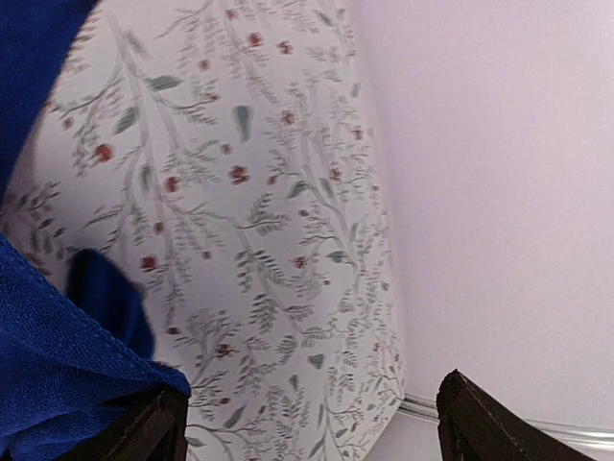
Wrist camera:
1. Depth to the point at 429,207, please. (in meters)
approximately 0.436 meters
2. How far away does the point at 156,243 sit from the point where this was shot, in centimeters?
approximately 20.3 centimeters
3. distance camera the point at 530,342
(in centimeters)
approximately 40.1 centimeters
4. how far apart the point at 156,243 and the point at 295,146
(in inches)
approximately 6.4 inches
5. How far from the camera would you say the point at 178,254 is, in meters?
approximately 0.216 meters
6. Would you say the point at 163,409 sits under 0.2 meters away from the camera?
yes
